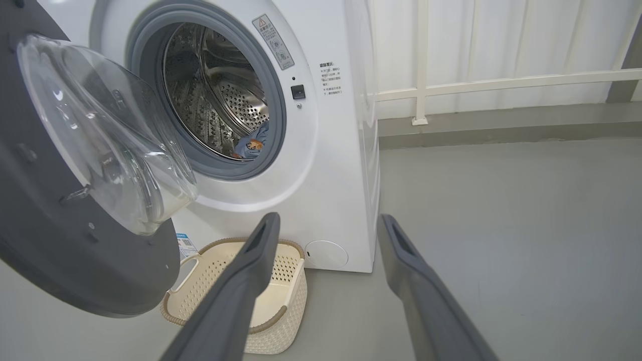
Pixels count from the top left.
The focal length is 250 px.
whether the surface at (456, 131) is farther from the viewer than the surface at (251, 103)
yes

whether the surface at (463, 292) is farther from the viewer than the surface at (486, 100)
no

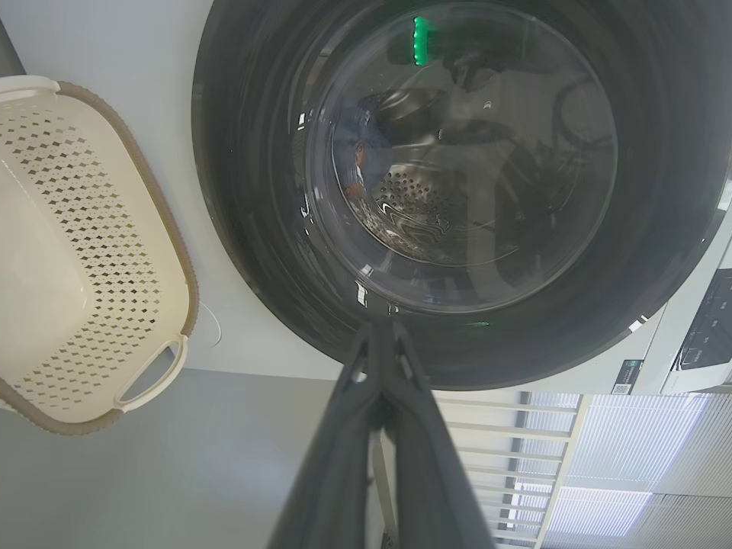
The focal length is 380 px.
whether the surface at (72, 291) is farther from the viewer than the surface at (231, 246)
yes

whether the surface at (714, 150) is farther from the viewer than the surface at (390, 63)
no

